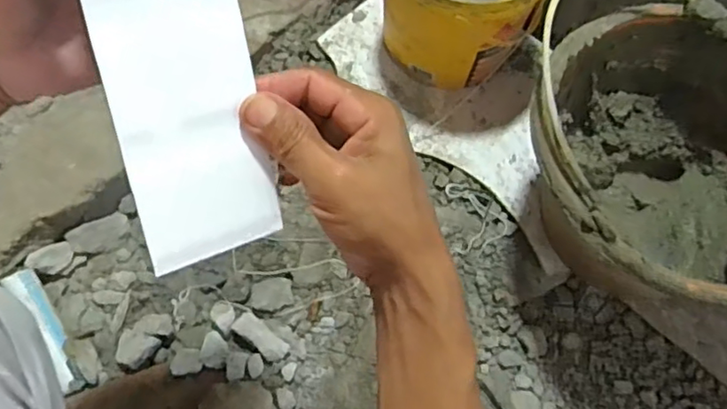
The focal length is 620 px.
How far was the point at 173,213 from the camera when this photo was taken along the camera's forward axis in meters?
0.306

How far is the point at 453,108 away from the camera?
756 mm

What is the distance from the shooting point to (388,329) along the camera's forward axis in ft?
1.090

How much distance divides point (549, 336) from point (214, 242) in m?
0.482

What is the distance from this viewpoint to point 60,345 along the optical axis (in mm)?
656

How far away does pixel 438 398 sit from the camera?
311mm

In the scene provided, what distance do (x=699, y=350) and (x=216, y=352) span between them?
50.5 cm

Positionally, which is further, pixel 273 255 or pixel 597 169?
pixel 273 255

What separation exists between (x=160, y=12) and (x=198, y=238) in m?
0.111

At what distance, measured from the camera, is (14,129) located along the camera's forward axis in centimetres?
71.7

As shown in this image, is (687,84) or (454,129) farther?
(454,129)

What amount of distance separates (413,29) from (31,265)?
474 millimetres

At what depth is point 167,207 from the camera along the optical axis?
0.304 m

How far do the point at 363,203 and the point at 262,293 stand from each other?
16.80 inches

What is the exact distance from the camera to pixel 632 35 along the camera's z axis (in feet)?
1.913

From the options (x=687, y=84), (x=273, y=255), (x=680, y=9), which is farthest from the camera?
(x=273, y=255)

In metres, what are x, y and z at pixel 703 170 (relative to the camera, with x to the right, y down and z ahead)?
(0.370, -0.038, 0.667)

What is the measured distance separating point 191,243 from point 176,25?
0.350 feet

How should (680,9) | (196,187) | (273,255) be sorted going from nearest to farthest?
(196,187) → (680,9) → (273,255)

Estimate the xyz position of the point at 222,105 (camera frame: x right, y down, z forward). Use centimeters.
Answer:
(-7.0, -5.0, 30.6)

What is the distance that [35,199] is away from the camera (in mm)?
664

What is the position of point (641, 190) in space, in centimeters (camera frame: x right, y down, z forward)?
(30.8, -1.7, 68.2)
